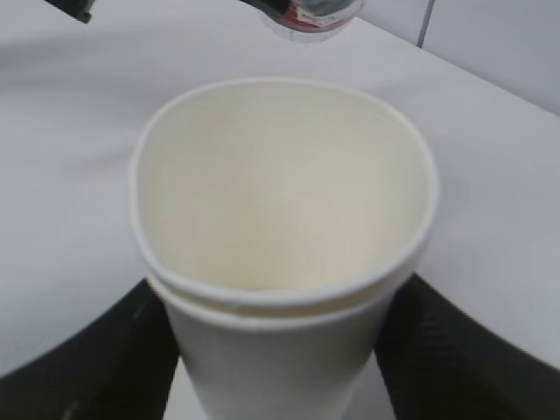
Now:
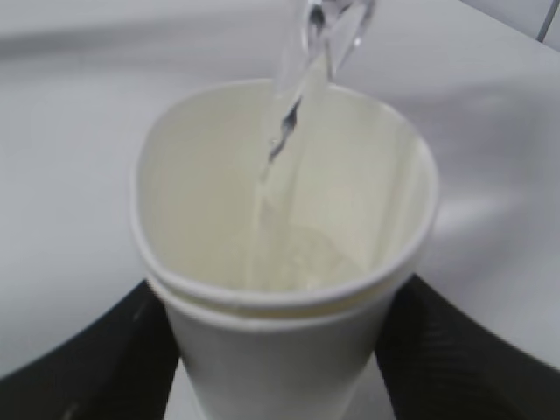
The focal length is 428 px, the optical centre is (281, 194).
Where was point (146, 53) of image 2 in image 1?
[35, 73]
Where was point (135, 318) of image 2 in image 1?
on the gripper
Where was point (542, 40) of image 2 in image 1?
[421, 45]
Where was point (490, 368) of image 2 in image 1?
on the gripper
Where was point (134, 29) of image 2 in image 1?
[21, 49]
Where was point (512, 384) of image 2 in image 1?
on the gripper
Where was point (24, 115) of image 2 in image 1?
out of view
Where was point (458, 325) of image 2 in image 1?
on the gripper
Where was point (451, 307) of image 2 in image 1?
on the gripper
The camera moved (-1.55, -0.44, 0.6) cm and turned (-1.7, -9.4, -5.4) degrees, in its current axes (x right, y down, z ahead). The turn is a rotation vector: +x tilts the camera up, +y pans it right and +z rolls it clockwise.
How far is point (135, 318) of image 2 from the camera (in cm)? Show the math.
In image 1: it moves with the camera, so can't triangulate
Depth by eye ~ 8.5 cm
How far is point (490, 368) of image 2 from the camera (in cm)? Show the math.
In image 1: it moves with the camera, so can't triangulate
Depth by eye ~ 6.9 cm
